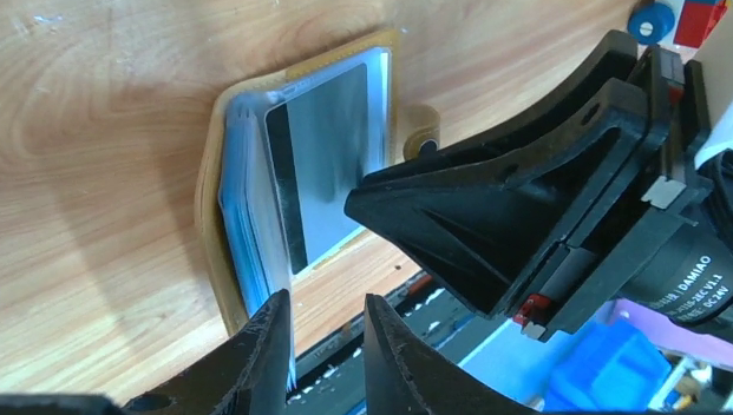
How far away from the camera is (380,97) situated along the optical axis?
0.748 feet

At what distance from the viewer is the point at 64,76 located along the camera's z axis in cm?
14.1

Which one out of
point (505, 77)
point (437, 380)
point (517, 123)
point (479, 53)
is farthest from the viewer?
point (505, 77)

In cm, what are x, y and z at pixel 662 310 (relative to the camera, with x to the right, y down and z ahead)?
(10.5, 3.7, 18.5)

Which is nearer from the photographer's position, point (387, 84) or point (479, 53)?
point (387, 84)

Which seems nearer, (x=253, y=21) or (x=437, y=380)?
(x=437, y=380)

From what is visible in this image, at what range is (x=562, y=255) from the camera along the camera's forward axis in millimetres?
179

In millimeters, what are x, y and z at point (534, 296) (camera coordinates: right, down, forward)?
(63, 34, 196)

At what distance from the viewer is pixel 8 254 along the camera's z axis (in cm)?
14.9

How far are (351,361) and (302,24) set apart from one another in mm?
217

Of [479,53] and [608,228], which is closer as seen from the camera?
[608,228]

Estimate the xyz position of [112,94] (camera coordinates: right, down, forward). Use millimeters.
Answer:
(-77, -34, 152)

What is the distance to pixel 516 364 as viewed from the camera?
604mm

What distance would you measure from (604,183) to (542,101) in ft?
0.174

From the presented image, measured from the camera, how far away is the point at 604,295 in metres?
0.176

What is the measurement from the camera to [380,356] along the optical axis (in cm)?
9.7

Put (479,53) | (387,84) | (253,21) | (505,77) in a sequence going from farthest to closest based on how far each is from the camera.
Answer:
(505,77) > (479,53) > (387,84) > (253,21)

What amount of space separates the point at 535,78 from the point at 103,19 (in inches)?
10.37

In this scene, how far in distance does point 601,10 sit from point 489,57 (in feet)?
0.401

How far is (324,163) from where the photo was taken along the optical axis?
21.6 centimetres

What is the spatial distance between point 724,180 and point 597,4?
22.1 cm

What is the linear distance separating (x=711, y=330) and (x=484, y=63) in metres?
0.169

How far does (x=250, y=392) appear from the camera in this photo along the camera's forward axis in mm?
75
